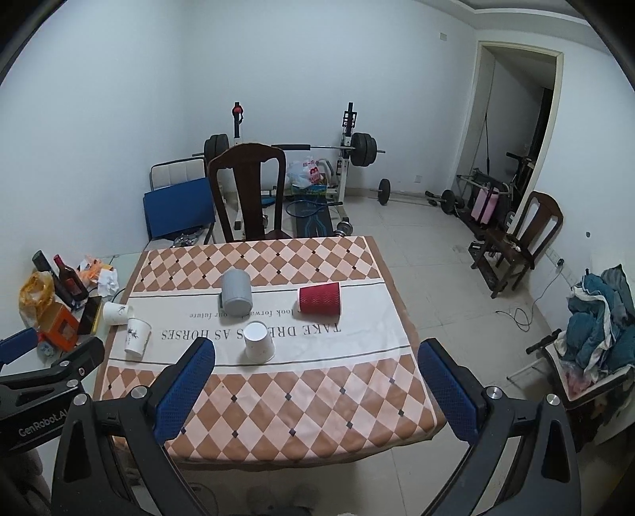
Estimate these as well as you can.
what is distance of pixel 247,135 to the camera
2.03 m.
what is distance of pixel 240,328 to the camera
0.59 m.
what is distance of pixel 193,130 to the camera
1.85 m.
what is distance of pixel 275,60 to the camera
1.54 m.
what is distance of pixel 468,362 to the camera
1.26 m.
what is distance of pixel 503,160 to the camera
2.42 m.
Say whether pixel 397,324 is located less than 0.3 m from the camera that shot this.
No.
